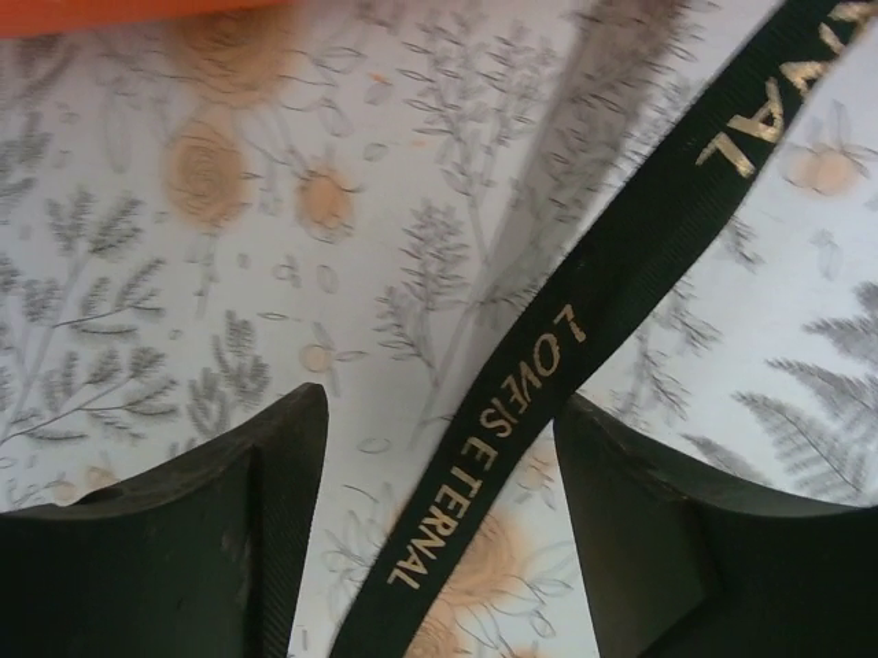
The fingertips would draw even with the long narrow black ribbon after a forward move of 1.8 centimeters.
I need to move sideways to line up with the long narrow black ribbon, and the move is 5.3 centimeters to the right.
